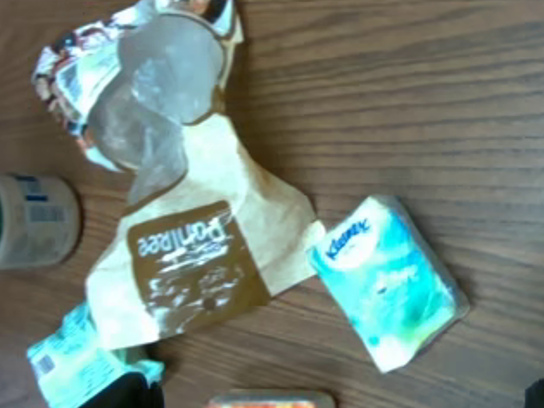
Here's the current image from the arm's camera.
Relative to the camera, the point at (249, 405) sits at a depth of 312 millimeters.
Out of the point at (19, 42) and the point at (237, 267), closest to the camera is the point at (237, 267).
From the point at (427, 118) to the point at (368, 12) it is 70 millimeters.
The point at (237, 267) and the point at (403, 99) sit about 126 millimeters from each other.
